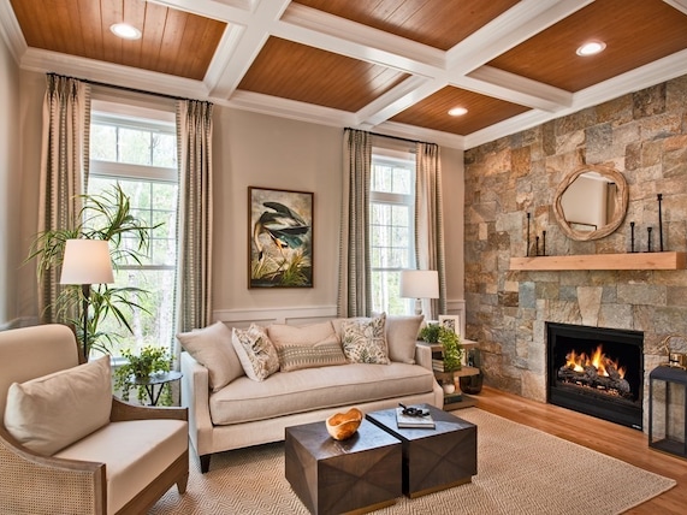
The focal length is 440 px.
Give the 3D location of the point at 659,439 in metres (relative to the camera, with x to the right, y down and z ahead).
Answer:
(2.49, 1.44, 3.44)

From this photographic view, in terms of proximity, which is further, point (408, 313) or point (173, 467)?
point (408, 313)

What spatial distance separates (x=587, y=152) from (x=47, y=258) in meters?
4.63

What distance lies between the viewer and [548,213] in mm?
4483

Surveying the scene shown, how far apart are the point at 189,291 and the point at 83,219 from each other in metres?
1.00

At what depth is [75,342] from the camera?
2634mm

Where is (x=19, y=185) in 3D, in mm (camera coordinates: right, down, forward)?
(-2436, -539, 3305)

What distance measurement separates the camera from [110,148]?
12.2 feet

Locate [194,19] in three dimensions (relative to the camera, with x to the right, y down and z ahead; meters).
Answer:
(-0.98, -1.57, 2.89)

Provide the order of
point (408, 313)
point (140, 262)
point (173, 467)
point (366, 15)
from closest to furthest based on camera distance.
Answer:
point (173, 467), point (366, 15), point (140, 262), point (408, 313)

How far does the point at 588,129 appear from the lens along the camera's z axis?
4096 millimetres

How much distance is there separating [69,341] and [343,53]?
260 centimetres

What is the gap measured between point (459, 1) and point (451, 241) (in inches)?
124

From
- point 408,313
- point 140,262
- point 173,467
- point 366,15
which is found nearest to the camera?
point 173,467

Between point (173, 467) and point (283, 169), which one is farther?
point (283, 169)

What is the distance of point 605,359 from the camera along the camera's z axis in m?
4.04

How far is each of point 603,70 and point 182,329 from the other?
4.13 m

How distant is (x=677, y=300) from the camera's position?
342cm

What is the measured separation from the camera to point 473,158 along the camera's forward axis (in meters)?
5.41

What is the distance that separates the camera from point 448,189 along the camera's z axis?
5.42 m

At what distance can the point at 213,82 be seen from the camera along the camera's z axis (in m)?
3.70

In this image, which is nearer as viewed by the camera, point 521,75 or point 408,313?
point 521,75

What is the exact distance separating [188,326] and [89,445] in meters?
1.68
